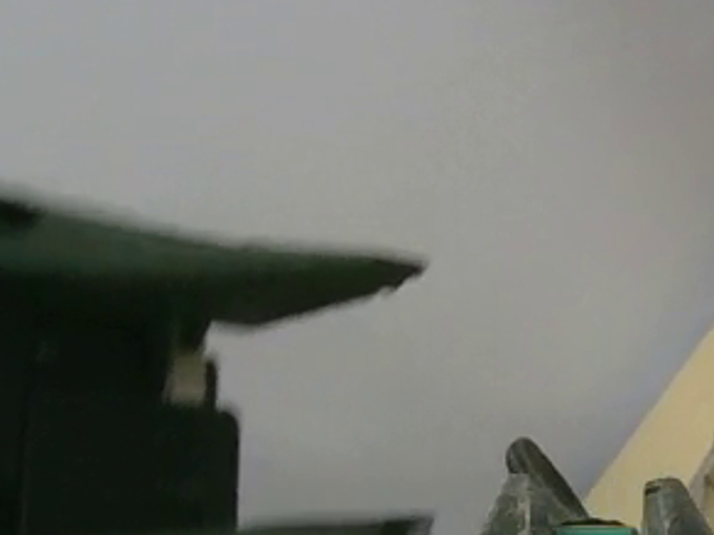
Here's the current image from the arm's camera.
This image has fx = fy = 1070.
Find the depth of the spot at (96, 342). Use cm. 26.4 centimetres
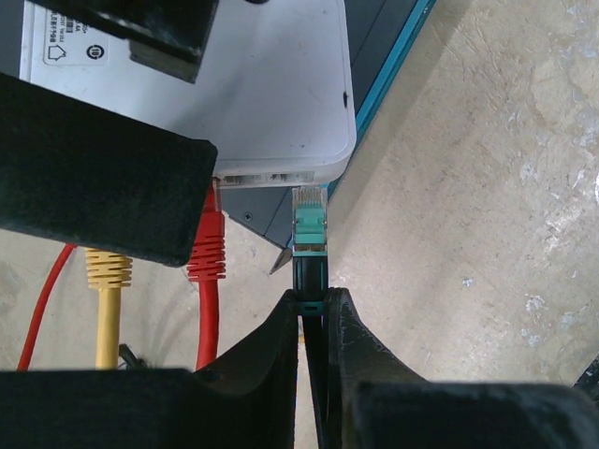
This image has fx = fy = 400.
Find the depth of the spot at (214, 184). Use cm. 13.2 centimetres
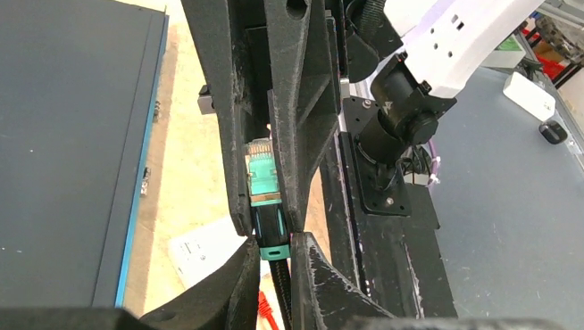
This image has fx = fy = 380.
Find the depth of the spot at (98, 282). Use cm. 29.4 centimetres
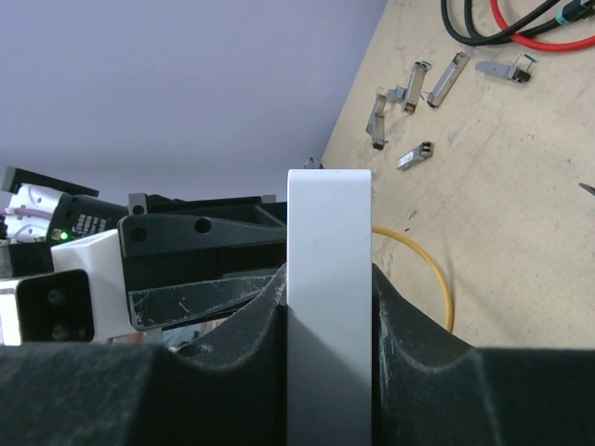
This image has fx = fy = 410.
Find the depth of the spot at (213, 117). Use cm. 72.6 centimetres
